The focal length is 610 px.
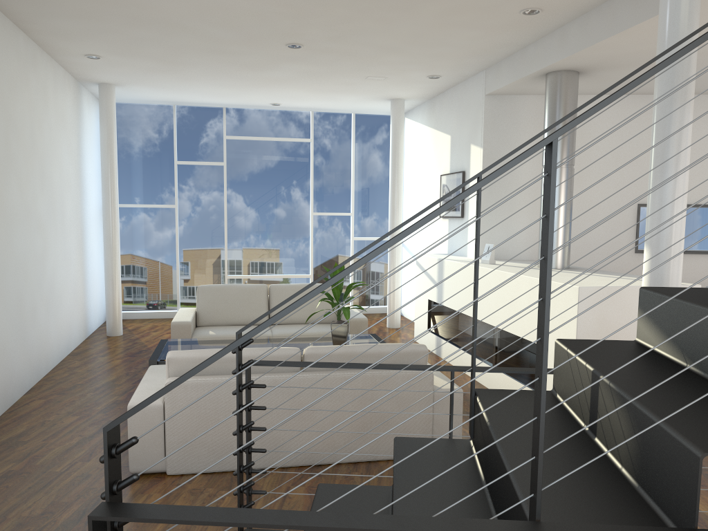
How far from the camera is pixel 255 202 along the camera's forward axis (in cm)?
718

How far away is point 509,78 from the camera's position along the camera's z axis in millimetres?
4603

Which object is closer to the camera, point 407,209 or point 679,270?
point 679,270

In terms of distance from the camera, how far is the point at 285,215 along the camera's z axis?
286 inches

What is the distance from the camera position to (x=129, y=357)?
5111 mm

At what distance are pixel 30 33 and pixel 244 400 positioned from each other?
309cm

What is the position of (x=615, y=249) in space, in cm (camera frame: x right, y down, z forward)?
(218, -27, 511)

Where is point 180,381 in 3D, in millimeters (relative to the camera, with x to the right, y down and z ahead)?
(-292, 168, 1033)

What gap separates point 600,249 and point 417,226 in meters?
4.58

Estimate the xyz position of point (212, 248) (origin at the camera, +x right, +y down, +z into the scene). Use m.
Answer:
(-1.64, -0.38, 7.13)

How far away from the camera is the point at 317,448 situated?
2.94 m

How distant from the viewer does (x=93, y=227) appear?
6.27 m

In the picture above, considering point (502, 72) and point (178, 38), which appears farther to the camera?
point (502, 72)

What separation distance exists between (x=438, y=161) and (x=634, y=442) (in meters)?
5.12

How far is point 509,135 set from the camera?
200 inches

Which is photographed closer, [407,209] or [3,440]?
[3,440]

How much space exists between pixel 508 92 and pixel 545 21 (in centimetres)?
119

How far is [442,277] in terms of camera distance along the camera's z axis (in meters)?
5.19

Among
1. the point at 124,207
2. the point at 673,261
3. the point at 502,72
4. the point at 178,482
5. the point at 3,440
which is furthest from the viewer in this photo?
the point at 124,207

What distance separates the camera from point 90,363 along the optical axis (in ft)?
16.1

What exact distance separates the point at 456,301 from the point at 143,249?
3869 mm

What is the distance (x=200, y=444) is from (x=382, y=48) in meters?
3.05

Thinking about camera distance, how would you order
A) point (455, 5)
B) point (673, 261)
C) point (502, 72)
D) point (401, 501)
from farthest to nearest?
point (502, 72) > point (455, 5) > point (673, 261) > point (401, 501)
